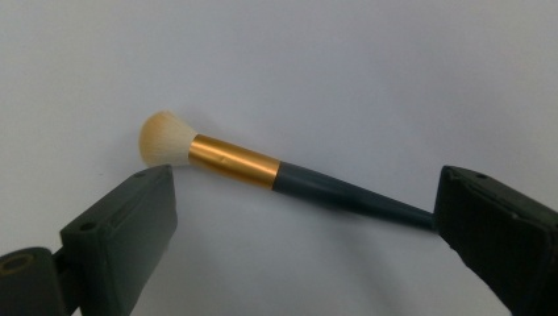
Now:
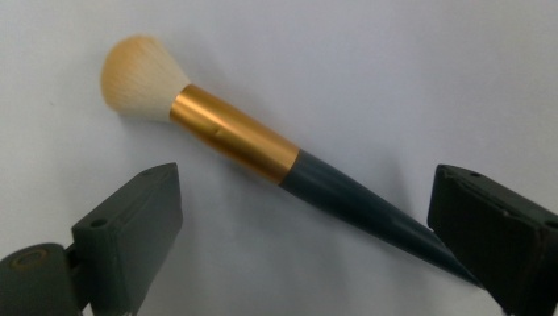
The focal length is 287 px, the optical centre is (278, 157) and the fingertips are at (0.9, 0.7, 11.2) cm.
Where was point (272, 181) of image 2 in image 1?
[265, 187]
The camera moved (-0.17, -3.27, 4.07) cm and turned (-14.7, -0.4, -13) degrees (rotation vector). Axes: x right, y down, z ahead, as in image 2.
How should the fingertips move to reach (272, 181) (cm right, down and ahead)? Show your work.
Same point in image 1: (265, 187)
Lens distortion: small
Without the rotation = (265, 187) rotated by (14.7, 0.4, 13) degrees = (269, 110)
Disparity in y = 110 − 181 = -71 px
Pixels from centre = 110 − 157 = -47 px
Depth = (focal length × move down − pixels from centre × move ahead) / disparity = (287 × (-3.27) − (-47) × 4.07) / (-71) = (-938.49 − (-191.29)) / (-71) = -747.2 / (-71) = 10.5 cm
Right of the camera = (x − centre x) × depth / focal length = (272 − 278) × 10.5 / 287 = -0.2 cm
Down from the camera = (y − centre y) × depth / focal length = (181 − 157) × 10.5 / 287 = 0.9 cm
Offset = (right, down, depth) − fingertips = (-0.2, 0.9, 10.5) − (0.9, 0.7, 11.2) = (-1.1, 0.2, -0.7) cm
Would closing now pinch that exact spot? yes
